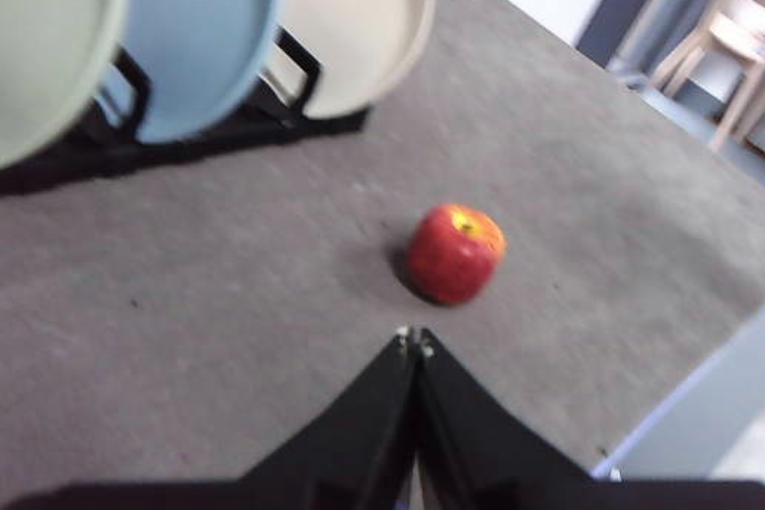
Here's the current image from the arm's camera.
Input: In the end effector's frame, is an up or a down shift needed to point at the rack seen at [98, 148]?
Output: For pointing at the rack seen at [98, 148], the required vertical shift in the tool frame is down.
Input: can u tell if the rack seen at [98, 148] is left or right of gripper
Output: Pretty sure it's left.
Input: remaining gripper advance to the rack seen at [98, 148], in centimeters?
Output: 35.4 cm in the pointing direction.
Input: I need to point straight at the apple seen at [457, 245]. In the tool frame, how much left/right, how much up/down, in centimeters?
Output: Move 3.1 cm to the right and 12.0 cm down.
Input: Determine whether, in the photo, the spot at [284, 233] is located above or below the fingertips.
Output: The spot at [284, 233] appears above the fingertips in the photo.
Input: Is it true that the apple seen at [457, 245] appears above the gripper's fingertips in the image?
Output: Yes.
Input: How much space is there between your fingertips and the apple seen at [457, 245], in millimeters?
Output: roughly 360 mm
